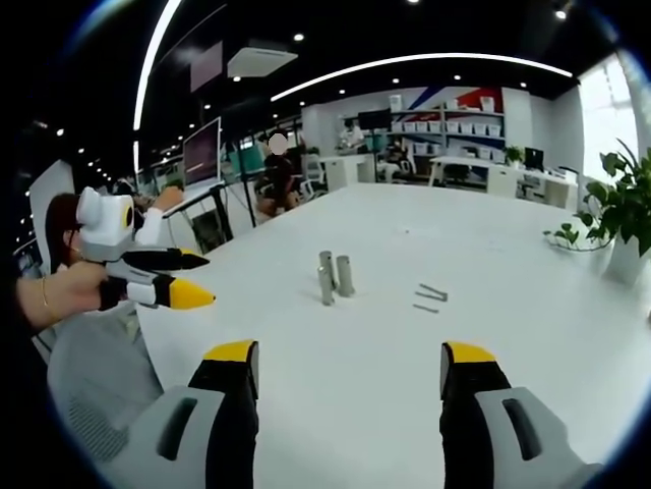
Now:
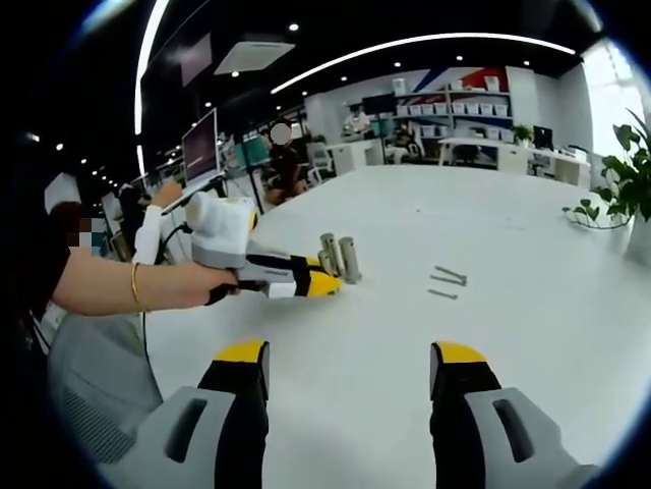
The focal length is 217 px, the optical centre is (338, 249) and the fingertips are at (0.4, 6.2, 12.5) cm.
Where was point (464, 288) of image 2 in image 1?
[445, 304]
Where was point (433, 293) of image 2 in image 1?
[418, 308]
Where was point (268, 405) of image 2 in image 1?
[258, 405]
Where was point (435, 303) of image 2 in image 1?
[419, 317]
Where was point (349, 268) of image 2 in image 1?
[344, 283]
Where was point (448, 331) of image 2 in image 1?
[430, 341]
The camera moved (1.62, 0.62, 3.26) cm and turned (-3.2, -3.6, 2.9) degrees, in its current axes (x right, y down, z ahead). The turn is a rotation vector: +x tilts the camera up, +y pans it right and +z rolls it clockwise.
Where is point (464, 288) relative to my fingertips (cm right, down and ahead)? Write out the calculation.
Same point in image 1: (445, 304)
Lens distortion: too large to triangulate
Depth by eye ≈ 24.6 cm
Right of the camera ≈ 16.5 cm
Down from the camera ≈ 5.2 cm
From the fingertips = (right, down, depth) - fingertips = (16.5, 5.2, 24.6) - (0.4, 6.2, 12.5) = (16.1, -1.0, 12.1) cm
Between the fingers? no
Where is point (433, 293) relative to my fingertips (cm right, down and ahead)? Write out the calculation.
Same point in image 1: (418, 308)
Lens distortion: small
With the camera's turn undone = (418, 308) rotated by (3.2, 3.6, -2.9) degrees = (435, 292)
Parallax in x = 435 - 433 = 2 px, too small to triangulate
Depth by eye ≈ 25.4 cm
Right of the camera ≈ 12.2 cm
Down from the camera ≈ 5.7 cm
From the fingertips = (right, down, depth) - fingertips = (12.2, 5.7, 25.4) - (0.4, 6.2, 12.5) = (11.8, -0.5, 12.9) cm
Between the fingers? no
